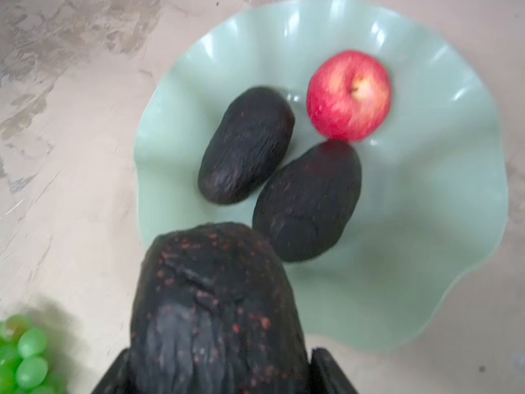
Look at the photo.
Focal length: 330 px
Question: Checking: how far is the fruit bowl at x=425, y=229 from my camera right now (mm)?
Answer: 201 mm

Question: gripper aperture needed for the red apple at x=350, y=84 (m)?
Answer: 0.055 m

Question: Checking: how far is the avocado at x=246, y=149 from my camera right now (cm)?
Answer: 22.8 cm

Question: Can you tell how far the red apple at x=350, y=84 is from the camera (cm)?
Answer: 21.6 cm

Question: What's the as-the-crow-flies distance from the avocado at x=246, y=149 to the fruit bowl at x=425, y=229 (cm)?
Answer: 12.1 cm

